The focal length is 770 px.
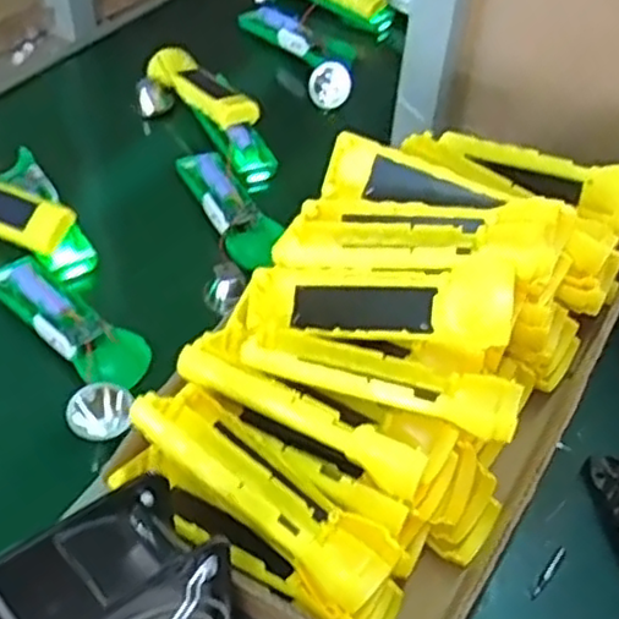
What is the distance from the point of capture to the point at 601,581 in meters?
0.48

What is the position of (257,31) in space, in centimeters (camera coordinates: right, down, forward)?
(-6.3, -33.0, 103.8)

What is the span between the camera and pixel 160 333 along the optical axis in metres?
1.18

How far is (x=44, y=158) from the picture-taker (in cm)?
107.6

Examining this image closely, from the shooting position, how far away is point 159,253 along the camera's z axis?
1.16 meters

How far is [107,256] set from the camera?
45.49 inches

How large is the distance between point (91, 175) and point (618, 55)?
0.68 metres

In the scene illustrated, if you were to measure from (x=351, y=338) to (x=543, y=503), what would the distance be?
19.1 centimetres

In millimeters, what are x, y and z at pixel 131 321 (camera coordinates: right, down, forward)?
(-264, 28, 1174)

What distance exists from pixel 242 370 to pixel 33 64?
0.66 m

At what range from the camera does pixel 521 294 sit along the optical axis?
19.99 inches

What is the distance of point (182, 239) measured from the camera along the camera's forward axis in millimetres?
1152

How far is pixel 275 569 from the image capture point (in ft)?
1.31

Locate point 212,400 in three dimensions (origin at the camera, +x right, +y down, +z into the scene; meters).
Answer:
(-0.058, 0.057, 0.458)

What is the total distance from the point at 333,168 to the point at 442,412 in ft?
0.67

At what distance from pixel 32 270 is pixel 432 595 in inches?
16.00

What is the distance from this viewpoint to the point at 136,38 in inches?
43.31
